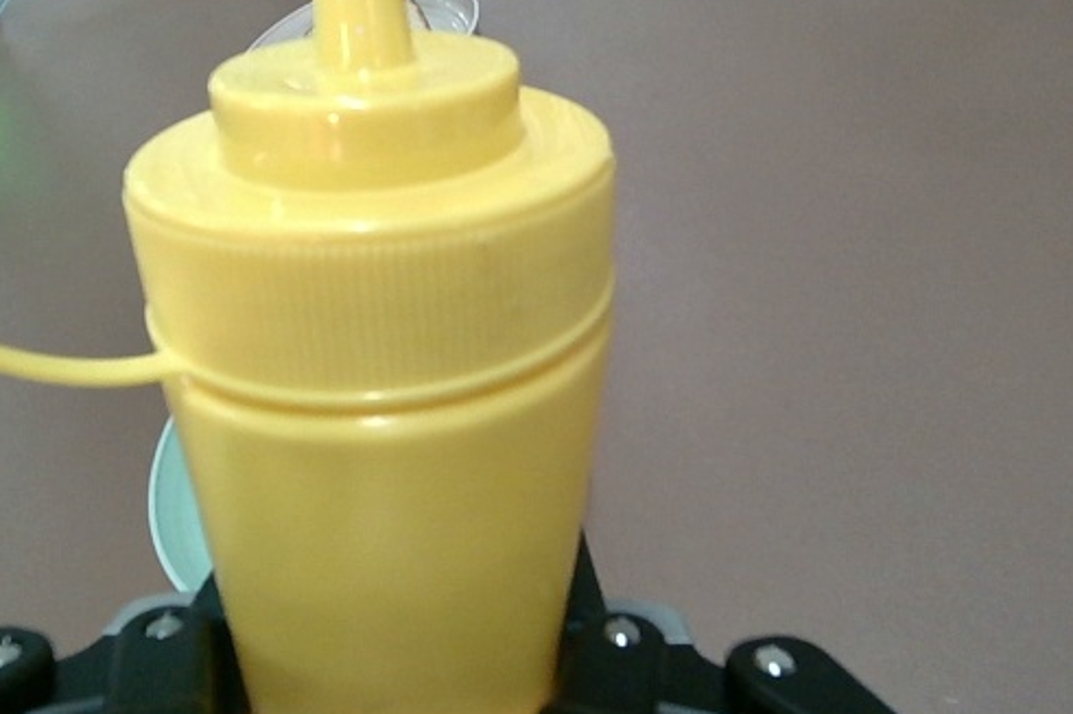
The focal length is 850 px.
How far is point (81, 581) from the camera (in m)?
0.387
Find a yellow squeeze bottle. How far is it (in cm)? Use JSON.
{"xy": [374, 236], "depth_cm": 8.0}
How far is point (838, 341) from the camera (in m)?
0.367
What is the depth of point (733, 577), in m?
0.308
